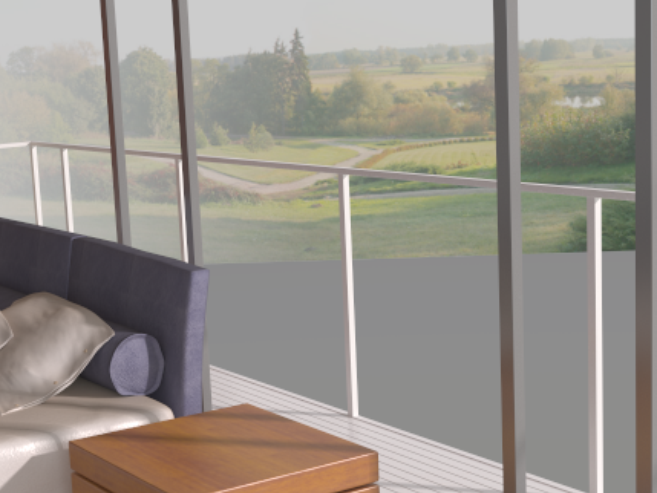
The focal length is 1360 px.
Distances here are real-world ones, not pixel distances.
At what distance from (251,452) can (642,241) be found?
109 cm

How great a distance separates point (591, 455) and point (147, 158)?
20.6 m

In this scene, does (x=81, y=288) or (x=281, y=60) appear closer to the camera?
(x=81, y=288)

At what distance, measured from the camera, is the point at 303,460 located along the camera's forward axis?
3333 millimetres

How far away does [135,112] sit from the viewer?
24340 millimetres

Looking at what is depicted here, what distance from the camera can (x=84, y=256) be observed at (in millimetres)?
4536

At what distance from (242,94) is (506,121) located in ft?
68.9

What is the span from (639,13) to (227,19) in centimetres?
2135

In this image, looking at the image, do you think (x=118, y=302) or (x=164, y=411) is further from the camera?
(x=118, y=302)

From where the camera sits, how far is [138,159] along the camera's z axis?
964 inches

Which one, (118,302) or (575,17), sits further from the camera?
(575,17)

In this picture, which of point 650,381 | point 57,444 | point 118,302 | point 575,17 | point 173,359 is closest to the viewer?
point 650,381

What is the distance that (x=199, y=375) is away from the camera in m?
4.00

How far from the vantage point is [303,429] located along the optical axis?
3.60m

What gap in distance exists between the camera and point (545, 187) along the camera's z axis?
14.4 feet

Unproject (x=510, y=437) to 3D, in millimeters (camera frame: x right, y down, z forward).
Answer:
(469, 492, 3509)

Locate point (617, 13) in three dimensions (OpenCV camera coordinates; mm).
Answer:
(4903, -3956, 23434)

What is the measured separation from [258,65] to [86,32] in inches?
123

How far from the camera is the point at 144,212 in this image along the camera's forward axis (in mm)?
24610

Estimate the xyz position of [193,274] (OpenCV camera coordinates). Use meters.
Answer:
(-0.40, 0.08, 3.96)

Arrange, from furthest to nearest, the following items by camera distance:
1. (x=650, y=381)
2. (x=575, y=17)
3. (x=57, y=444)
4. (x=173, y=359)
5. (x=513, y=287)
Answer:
(x=575, y=17) → (x=173, y=359) → (x=57, y=444) → (x=513, y=287) → (x=650, y=381)

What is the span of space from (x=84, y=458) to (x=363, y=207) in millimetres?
20856

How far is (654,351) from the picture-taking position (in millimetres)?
3134
